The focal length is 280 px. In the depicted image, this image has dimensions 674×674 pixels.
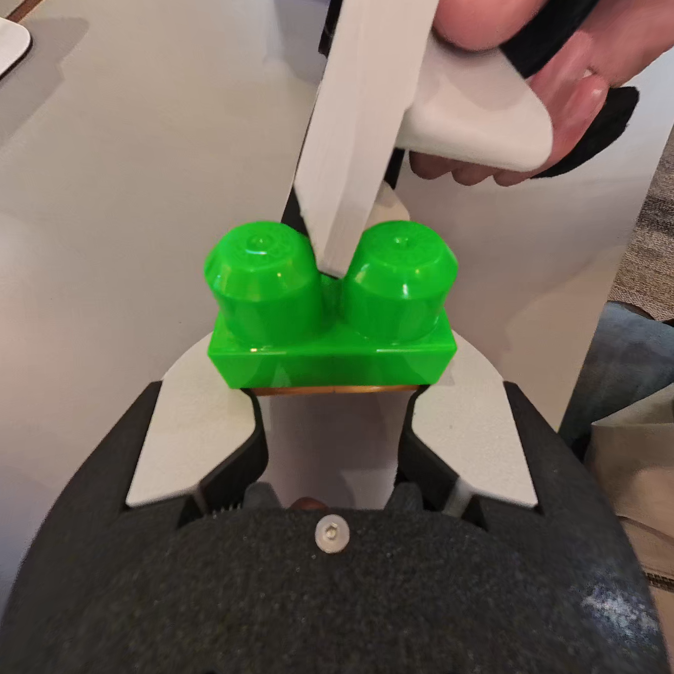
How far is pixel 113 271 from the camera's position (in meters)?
0.204

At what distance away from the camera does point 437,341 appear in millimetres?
72

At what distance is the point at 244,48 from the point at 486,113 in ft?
0.991

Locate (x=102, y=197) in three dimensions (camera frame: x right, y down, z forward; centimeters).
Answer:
(-18.4, -11.0, 22.2)

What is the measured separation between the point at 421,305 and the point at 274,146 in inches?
8.85

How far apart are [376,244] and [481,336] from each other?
0.137 metres

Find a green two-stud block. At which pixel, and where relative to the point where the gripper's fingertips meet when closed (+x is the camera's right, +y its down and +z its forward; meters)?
(328, 328), offset (-0.001, 0.007, -0.070)

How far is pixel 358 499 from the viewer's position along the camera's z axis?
15.5 centimetres

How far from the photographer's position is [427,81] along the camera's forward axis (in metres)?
0.060

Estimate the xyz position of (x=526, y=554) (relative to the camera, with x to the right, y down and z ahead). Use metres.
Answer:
(0.033, 0.038, 0.050)

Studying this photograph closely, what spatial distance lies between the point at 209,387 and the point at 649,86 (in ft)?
1.171

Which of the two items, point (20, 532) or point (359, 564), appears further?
point (20, 532)

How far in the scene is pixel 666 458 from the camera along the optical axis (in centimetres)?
20.4

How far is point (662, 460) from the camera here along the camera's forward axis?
0.673 ft

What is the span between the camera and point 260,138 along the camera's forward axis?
225 mm

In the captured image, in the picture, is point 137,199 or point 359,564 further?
point 137,199

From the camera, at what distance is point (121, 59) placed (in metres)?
0.262
